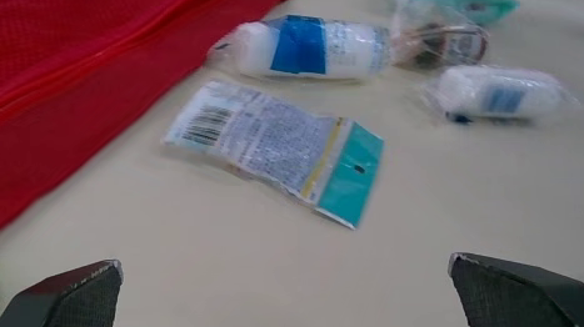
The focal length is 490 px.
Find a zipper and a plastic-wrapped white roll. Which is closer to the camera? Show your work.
Zipper: pixel (58, 79), depth ≈ 22.8 cm
Plastic-wrapped white roll: pixel (469, 91), depth ≈ 26.6 cm
Compare the depths: 22.8 < 26.6
Answer: zipper
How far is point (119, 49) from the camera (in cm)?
25.6
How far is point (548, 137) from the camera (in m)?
0.275
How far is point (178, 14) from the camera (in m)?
0.300
